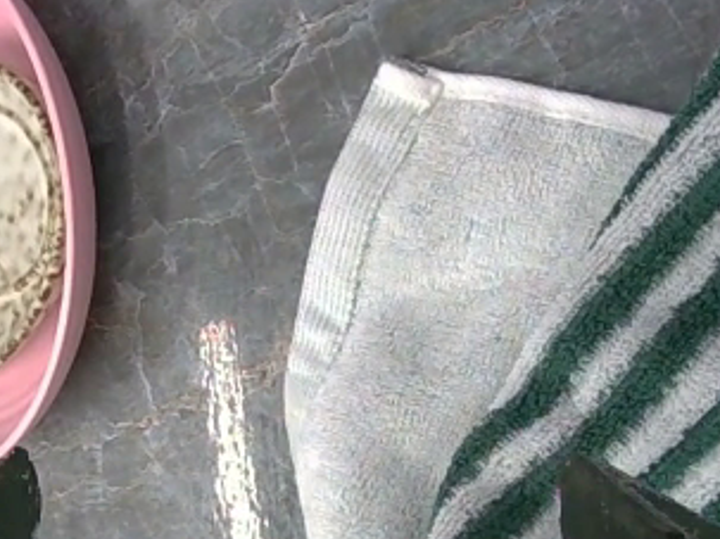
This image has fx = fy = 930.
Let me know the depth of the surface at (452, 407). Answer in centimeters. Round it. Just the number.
23

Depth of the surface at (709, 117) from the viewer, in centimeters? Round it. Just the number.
19

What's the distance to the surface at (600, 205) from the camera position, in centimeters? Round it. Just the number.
22

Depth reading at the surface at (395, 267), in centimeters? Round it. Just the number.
24

